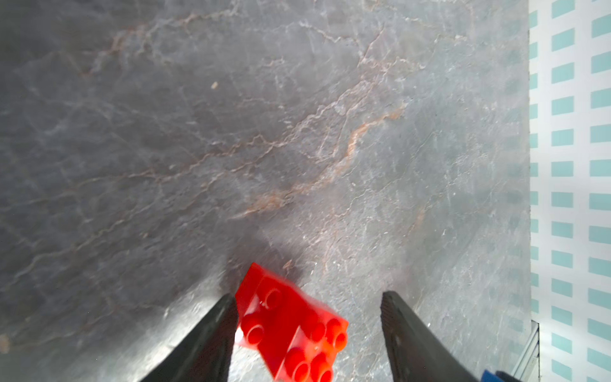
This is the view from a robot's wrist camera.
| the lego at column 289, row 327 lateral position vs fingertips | Left by 0.008 m |
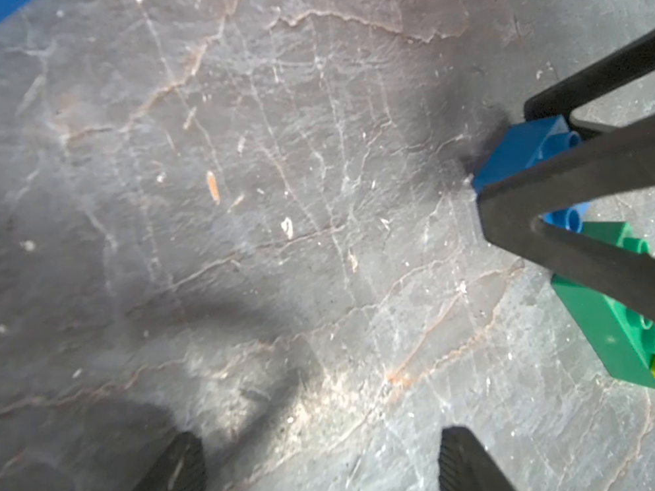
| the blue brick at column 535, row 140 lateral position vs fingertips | Right by 0.071 m |
